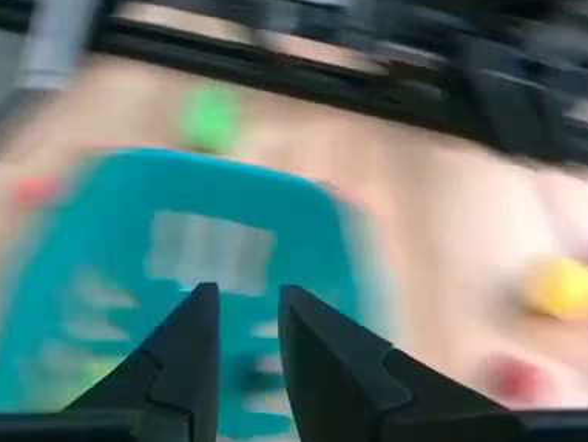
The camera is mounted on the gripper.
Input: Which has more distance from the camera: the point at (113, 254) or the point at (408, 390)?
Output: the point at (113, 254)
Input: Is the gap between the camera and the point at (310, 212) smaller than 5 inches? Write 1 for yes and 0 for no.
Output: 0
Input: Depth estimate for the point at (368, 231), please.
Output: 17.7 inches
Input: Looking at this photo, what's the depth of the point at (34, 79)?
Output: 19.4 inches
